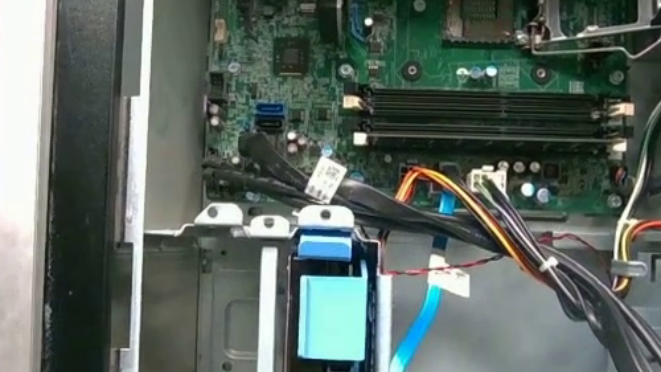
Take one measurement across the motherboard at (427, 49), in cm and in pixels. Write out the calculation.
True span ≈ 24.3 cm
Edge pixels: (211, 36), (628, 61)
Span in pixels = √((628 - 211)² + (61 - 36)²) = 418 px
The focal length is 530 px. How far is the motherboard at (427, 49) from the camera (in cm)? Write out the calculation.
Depth = focal length · true span / span in pixels = 530 · 24.3 / 418 = 30.8 cm
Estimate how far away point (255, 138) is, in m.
0.261
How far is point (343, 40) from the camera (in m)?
0.306
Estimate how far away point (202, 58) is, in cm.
30.1
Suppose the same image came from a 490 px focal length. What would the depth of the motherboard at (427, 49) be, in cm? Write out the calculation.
Depth = focal length · true span / span in pixels = 490 · 24.3 / 418 = 28.5 cm
